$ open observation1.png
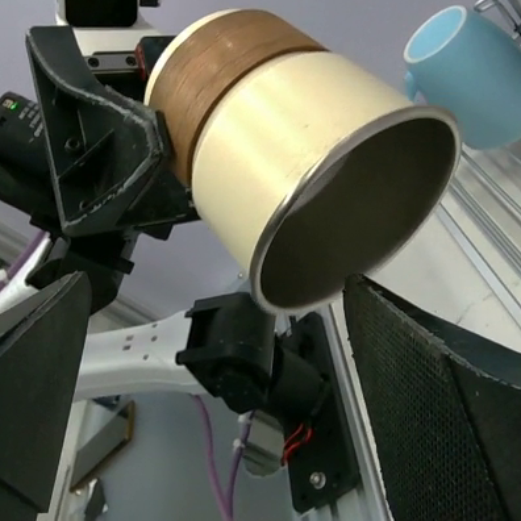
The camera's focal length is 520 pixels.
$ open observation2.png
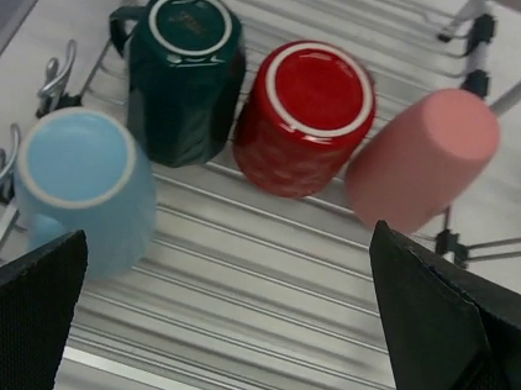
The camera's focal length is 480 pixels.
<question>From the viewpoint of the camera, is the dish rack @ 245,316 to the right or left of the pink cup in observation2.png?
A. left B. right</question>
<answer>A</answer>
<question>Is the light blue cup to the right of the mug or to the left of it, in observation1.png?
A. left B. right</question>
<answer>B</answer>
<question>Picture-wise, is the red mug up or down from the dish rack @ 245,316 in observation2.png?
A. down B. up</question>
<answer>B</answer>
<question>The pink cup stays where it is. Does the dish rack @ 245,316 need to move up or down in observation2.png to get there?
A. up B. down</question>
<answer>A</answer>
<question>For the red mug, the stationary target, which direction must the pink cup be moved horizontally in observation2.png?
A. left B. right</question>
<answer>A</answer>
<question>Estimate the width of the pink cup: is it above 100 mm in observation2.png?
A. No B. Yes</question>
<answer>A</answer>
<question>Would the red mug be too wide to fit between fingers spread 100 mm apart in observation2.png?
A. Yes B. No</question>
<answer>B</answer>
